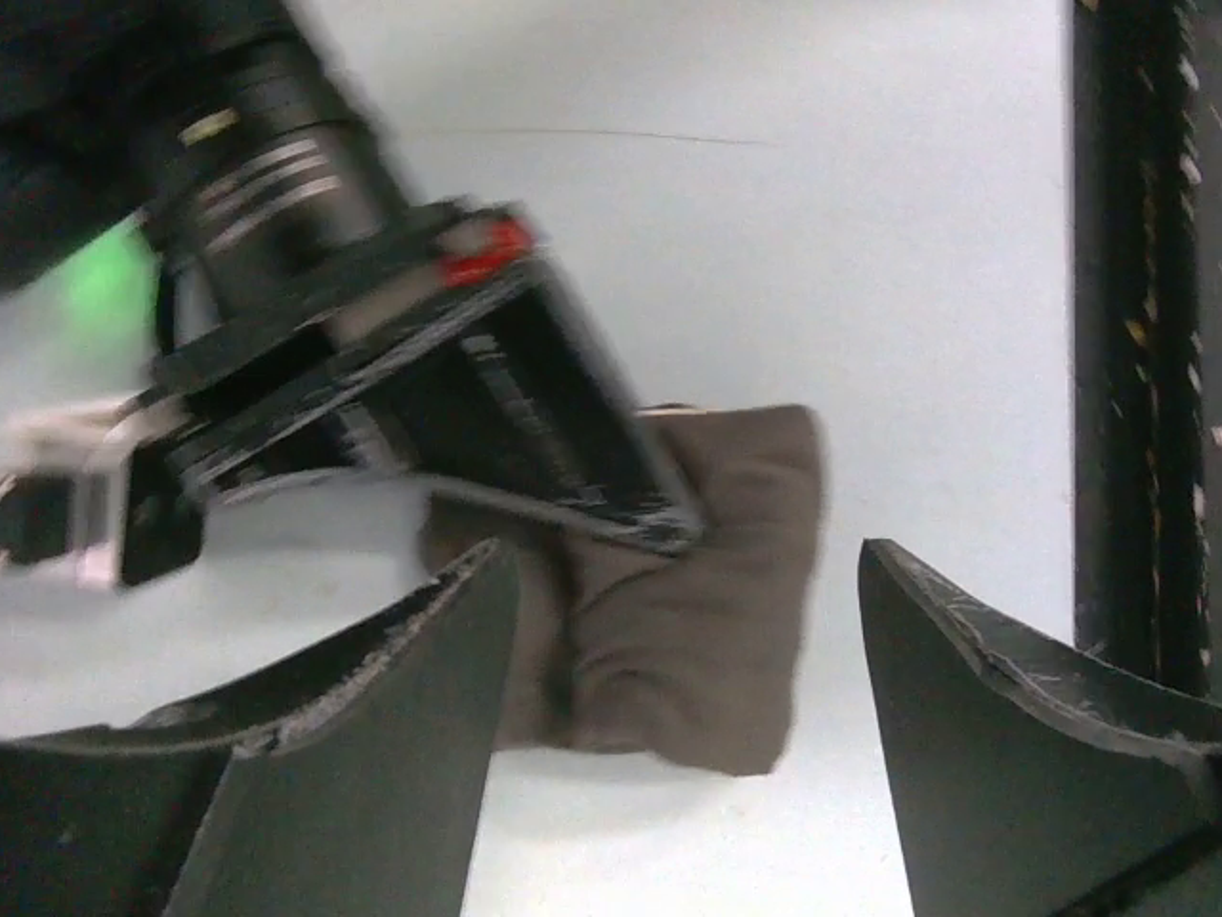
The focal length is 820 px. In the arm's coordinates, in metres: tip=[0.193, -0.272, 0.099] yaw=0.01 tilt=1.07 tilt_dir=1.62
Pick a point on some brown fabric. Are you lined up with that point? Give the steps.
Brown fabric: pixel (653, 654)
Spot straight below the gripper: (709, 582)
Gap right in the picture: about -0.014 m
Gap up in the picture: about -0.018 m
Picture right, in the arm's axes = (cos(yaw), sin(yaw)) = (cos(0.01), sin(0.01)) = (1.000, 0.010)
Picture up, in the arm's axes = (-sin(yaw), cos(yaw)) = (-0.010, 1.000)
Move = gap right * picture right + gap up * picture up = -0.014 * (1.000, 0.010) + (-0.018) * (-0.010, 1.000) = (-0.014, -0.018) m
New position = tip + move = (0.193, -0.272) + (-0.014, -0.018) = (0.179, -0.290) m
Distance to move = sqrt((-0.014)^2 + (-0.018)^2) = 0.023 m
Lined up (within 0.02 m)? 0.023 >= 0.02, so no
